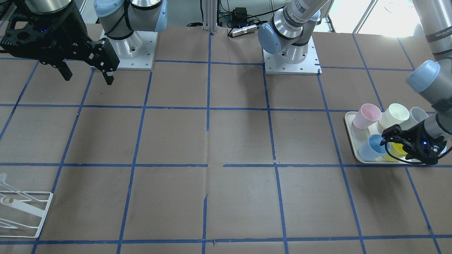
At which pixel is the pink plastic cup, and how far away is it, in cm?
(368, 113), 93.7 cm
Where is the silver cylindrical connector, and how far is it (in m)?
(243, 30), 1.179 m
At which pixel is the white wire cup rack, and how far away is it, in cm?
(30, 209), 69.1 cm
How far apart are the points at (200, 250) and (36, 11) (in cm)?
67.1
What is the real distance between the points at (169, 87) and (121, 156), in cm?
33.9
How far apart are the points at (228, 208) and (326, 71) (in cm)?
74.6
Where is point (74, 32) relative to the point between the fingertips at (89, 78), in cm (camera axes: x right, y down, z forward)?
3.9, -5.4, -11.7
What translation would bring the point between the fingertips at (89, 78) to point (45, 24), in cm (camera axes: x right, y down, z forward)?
1.3, -5.6, -14.8
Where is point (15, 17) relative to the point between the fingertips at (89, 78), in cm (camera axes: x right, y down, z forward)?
-2.1, -5.9, -16.3
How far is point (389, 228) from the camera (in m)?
0.774
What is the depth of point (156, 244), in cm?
72.1
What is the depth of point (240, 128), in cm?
93.1
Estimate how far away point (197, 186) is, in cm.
81.3
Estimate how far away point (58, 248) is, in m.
0.702
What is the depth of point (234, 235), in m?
0.744
